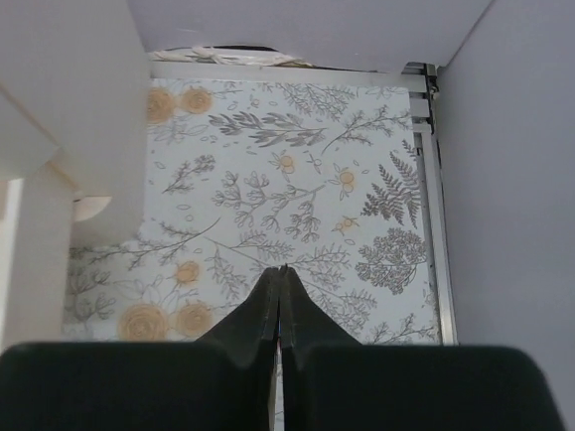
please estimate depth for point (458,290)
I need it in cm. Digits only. 36.7
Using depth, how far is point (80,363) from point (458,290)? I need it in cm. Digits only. 38.4
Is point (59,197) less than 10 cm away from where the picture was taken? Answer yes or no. No.
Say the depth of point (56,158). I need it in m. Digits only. 0.203
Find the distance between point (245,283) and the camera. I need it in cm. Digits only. 32.8
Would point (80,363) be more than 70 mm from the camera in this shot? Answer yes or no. No.
